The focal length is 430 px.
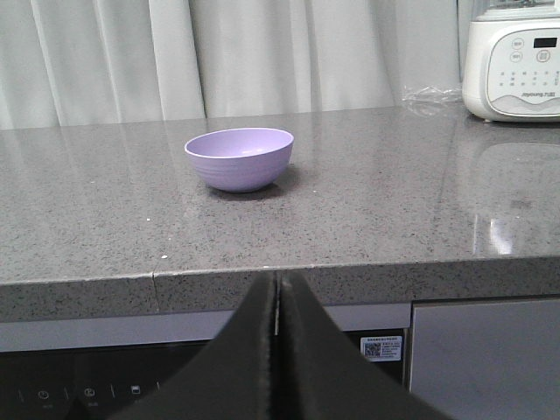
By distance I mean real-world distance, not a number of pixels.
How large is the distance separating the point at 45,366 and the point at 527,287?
1.466 feet

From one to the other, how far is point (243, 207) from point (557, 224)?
30.6 centimetres

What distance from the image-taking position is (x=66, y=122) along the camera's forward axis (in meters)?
0.965

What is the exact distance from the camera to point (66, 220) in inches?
19.12

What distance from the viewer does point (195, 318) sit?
39.8 cm

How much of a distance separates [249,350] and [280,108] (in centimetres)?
90.3

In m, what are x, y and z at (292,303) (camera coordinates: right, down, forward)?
(0.003, 0.024, 0.098)

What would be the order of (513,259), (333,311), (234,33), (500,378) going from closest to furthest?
(513,259)
(333,311)
(500,378)
(234,33)

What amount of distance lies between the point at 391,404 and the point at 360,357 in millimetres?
16

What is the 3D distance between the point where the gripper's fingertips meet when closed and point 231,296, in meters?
0.263

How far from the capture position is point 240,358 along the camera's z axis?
0.076 meters

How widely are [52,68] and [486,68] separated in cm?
83.3

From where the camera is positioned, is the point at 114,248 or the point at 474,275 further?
the point at 114,248

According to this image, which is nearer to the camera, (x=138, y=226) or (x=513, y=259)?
(x=513, y=259)

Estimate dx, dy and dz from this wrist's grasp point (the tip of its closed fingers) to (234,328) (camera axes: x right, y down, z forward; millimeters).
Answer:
(-9, -4, -34)

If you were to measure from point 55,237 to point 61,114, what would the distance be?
613mm

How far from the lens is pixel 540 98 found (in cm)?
67.1

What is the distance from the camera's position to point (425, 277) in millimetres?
365

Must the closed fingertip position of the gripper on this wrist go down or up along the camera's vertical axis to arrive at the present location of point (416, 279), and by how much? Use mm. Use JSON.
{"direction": "down", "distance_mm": 39}

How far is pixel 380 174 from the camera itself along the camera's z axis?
1.813ft

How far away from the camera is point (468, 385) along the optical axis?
1.415ft

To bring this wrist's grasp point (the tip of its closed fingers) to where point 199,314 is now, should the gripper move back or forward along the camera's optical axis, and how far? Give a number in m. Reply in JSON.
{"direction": "forward", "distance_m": 0.276}

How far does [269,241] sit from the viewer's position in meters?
0.406

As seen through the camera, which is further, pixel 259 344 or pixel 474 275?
pixel 474 275

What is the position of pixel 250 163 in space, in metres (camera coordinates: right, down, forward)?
(-0.030, -0.037, 0.472)

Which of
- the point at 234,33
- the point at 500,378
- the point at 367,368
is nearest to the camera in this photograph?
the point at 367,368

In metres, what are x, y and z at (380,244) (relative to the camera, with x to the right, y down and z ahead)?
(0.091, 0.042, 0.388)
